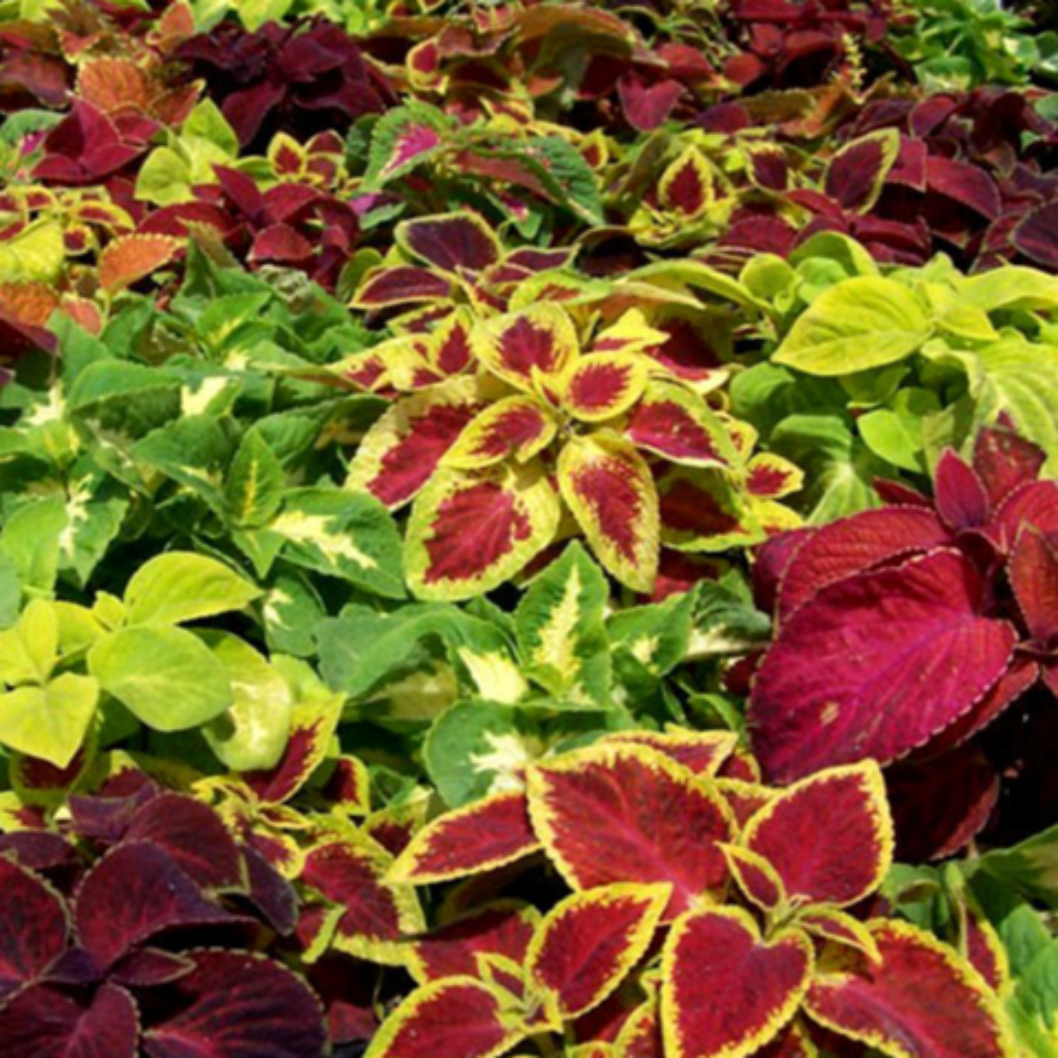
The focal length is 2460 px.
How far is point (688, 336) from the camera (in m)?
1.370
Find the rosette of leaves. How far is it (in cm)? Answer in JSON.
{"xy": [558, 452], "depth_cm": 122.0}
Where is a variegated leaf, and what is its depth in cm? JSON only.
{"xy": [613, 505], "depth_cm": 119.3}
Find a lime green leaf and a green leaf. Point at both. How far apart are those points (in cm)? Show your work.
Lime green leaf: at (856, 329), depth ≈ 129.1 cm
Green leaf: at (567, 629), depth ≈ 114.0 cm
Offset across the image ≈ 21.6 cm
Depth offset = 129.1 - 114.0 = 15.1 cm
Total distance = sqrt(offset across the image^2 + depth offset^2) = sqrt(21.6^2 + 15.1^2) = 26.4 cm
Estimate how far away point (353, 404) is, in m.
1.264
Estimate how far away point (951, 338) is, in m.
1.298
